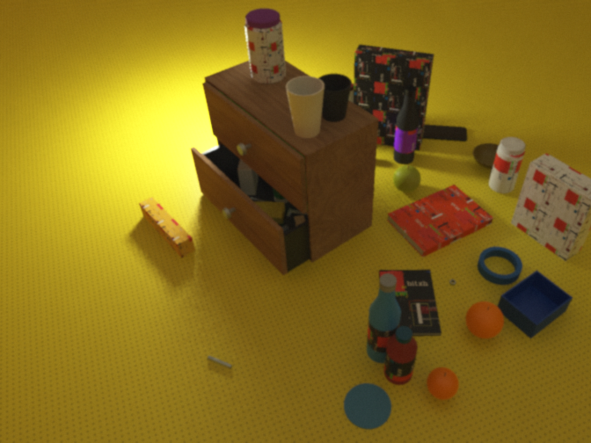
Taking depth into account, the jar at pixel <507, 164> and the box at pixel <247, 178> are 0.67 m apart.
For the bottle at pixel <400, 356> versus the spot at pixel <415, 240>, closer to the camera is the bottle at pixel <400, 356>.
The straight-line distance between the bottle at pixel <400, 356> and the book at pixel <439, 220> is 0.47 m.
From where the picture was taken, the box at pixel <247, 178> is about 1.41 m away.
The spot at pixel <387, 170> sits 1.50 m from the camera.
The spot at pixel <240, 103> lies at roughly 1.20 m from the camera.
